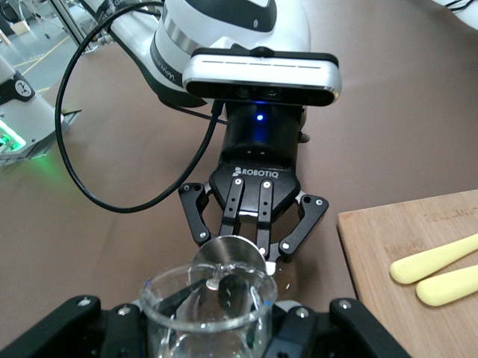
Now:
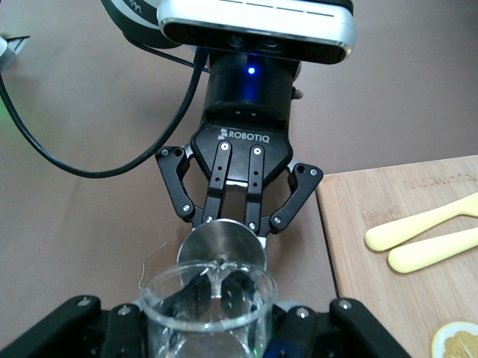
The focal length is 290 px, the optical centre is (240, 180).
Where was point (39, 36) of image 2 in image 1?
[89, 110]
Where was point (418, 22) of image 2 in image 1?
[423, 72]
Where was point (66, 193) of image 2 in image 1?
[103, 240]
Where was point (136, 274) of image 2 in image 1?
hidden
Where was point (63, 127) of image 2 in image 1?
[103, 182]
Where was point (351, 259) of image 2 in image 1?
[377, 293]
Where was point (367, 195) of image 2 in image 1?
[388, 229]
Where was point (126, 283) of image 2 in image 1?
hidden
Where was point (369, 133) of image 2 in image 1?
[386, 172]
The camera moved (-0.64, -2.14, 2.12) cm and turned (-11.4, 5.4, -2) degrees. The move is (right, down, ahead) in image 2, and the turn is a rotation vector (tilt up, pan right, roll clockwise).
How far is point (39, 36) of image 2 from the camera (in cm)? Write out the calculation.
Same point in image 1: (89, 110)
Lens distortion: small
Without the rotation = (89, 110) rotated by (11.4, -5.4, 2) degrees = (43, 32)
Disparity in x = 43 − 39 = 4 px, too small to triangulate
Depth by eye ≈ 67.2 cm
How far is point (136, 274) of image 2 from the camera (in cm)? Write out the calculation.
Same point in image 1: hidden, so can't triangulate
Depth by eye ≈ 31.7 cm
